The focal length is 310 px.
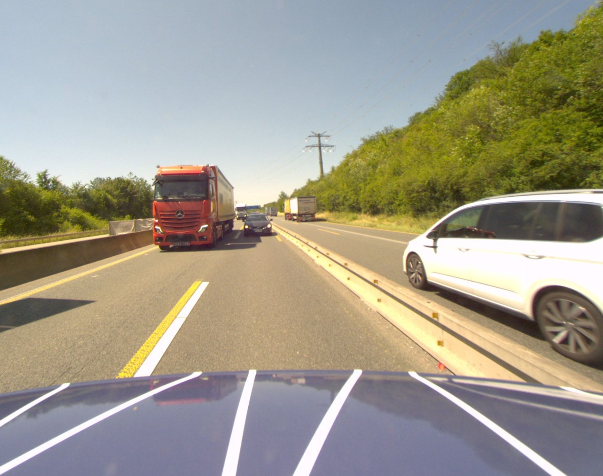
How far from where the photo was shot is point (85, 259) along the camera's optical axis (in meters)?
9.87

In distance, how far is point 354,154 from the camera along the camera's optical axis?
65.0 meters

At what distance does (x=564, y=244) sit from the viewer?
3578 mm

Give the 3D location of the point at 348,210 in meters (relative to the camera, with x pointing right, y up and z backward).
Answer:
(6.01, 3.84, -43.84)

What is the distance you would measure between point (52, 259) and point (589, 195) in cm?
1932

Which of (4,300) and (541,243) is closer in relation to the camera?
(541,243)

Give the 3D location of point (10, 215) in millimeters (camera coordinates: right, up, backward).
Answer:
(-34592, 2559, -31833)

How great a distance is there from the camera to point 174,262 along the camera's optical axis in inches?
410

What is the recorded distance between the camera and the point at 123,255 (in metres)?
12.7

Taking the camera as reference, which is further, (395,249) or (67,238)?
(67,238)

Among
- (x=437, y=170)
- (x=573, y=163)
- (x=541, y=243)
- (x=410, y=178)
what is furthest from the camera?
(x=410, y=178)

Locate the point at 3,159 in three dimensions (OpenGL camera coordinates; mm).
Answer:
(-39547, 10344, -34901)

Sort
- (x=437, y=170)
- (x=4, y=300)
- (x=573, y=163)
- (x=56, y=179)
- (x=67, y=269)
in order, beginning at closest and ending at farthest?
(x=4, y=300), (x=67, y=269), (x=573, y=163), (x=437, y=170), (x=56, y=179)

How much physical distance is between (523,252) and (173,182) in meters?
11.7

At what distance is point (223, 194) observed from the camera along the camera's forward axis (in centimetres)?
1807

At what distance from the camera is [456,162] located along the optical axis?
2198 centimetres

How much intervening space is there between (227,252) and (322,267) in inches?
228

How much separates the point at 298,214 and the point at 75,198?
42.1m

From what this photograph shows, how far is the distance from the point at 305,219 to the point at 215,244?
90.1ft

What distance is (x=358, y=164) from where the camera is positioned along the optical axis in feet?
158

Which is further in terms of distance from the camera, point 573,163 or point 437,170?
point 437,170

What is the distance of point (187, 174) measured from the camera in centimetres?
1239

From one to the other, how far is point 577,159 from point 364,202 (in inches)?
786
